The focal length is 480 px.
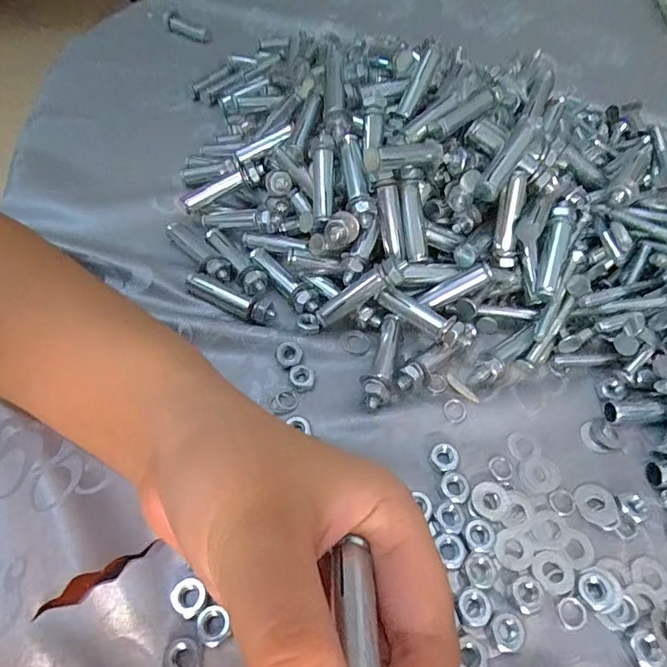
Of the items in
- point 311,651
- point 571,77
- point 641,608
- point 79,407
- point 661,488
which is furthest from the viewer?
point 571,77

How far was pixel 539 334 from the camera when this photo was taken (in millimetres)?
250

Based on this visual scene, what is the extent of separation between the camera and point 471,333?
259 mm

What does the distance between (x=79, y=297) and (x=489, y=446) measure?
20.0 cm

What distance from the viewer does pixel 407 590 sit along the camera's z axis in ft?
0.412

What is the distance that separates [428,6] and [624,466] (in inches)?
20.26

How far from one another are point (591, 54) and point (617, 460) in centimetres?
44.3

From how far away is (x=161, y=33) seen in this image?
448 millimetres

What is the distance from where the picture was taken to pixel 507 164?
23.8 centimetres

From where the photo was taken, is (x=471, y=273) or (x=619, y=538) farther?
(x=471, y=273)

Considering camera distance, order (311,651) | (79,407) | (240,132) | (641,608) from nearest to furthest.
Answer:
(311,651), (79,407), (641,608), (240,132)

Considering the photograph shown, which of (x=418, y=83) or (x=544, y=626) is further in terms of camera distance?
(x=418, y=83)

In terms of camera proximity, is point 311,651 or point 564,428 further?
point 564,428

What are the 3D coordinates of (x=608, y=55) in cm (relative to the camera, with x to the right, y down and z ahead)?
(27.6, -27.9, 48.2)

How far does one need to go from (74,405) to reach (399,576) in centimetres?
12.7

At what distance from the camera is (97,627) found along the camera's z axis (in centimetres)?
18.0

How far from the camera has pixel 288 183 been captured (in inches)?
11.31

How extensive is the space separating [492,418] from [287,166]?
0.182 metres

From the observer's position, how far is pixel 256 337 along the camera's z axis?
0.834 feet

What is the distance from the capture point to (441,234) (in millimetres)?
273

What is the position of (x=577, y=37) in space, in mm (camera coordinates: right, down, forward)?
(258, -315, 510)

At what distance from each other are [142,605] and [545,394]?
8.15 inches

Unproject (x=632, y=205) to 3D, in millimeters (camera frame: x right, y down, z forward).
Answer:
(167, -71, 268)
